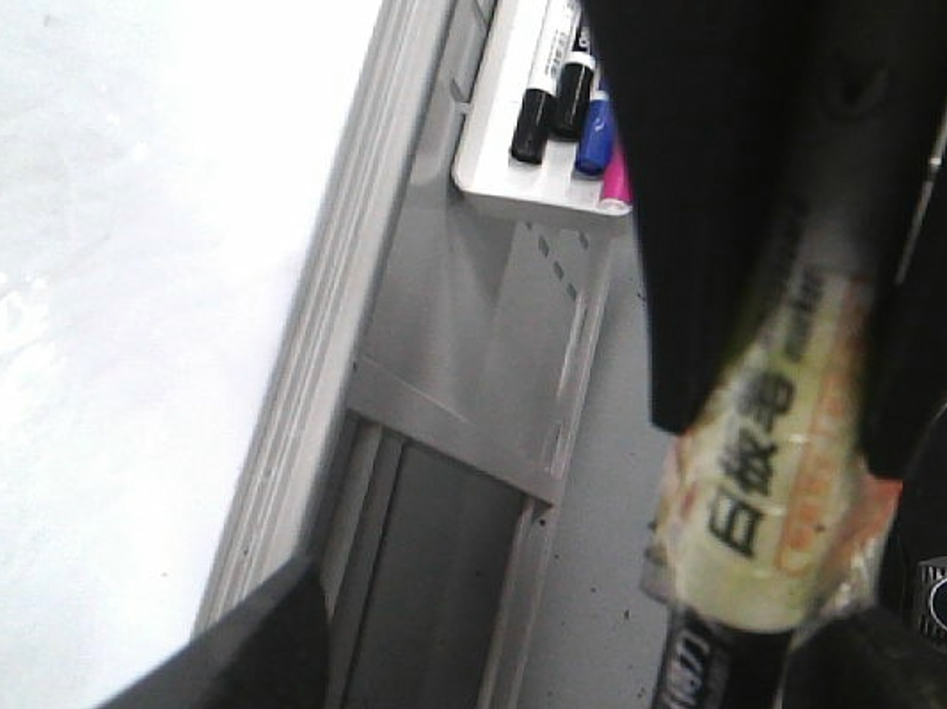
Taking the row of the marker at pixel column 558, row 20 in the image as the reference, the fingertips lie below it.
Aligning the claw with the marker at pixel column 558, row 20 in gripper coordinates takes 0.1 inches right and 3.3 inches up.
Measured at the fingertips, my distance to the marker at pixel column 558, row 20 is 13.9 inches.
